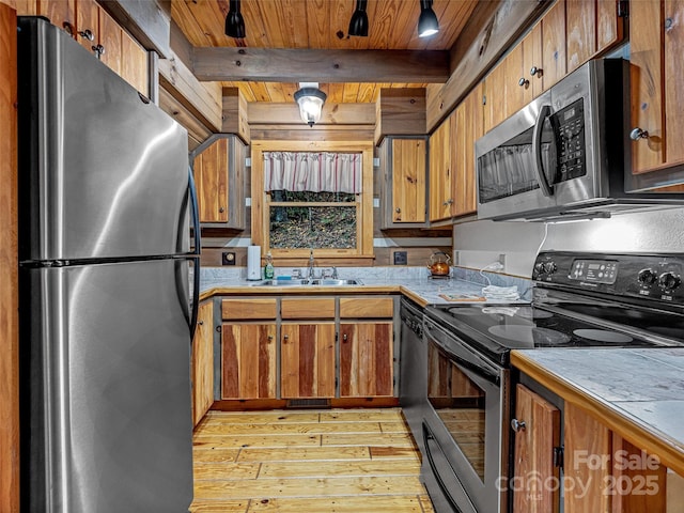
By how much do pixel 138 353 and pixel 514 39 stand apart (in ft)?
6.35

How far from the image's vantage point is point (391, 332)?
279 cm

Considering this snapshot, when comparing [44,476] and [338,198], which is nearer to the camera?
[44,476]

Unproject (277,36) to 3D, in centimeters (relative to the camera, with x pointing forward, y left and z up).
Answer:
(244, 40, 137)

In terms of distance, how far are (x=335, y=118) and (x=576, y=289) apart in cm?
250

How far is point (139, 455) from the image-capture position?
46.3 inches

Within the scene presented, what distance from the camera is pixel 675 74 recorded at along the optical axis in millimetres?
881

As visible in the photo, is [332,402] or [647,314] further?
[332,402]

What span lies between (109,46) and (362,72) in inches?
61.7

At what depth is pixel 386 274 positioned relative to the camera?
3389 mm

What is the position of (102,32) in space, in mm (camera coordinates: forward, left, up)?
(1425, 874, 815)

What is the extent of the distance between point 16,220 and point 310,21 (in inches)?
78.7

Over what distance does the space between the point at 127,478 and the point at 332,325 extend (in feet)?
5.74

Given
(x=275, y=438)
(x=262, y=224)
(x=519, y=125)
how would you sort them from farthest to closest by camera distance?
(x=262, y=224) > (x=275, y=438) > (x=519, y=125)

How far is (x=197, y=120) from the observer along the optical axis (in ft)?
8.94

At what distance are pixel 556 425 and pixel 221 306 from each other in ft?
7.54

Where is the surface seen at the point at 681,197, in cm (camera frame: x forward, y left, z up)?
(111, -96, 17)

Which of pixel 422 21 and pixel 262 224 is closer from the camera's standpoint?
pixel 422 21

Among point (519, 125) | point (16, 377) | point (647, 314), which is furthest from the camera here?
point (519, 125)

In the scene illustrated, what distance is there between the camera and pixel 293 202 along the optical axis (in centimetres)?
345

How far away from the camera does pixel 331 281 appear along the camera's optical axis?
331cm

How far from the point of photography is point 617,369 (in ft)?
2.78

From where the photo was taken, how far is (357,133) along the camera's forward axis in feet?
11.4
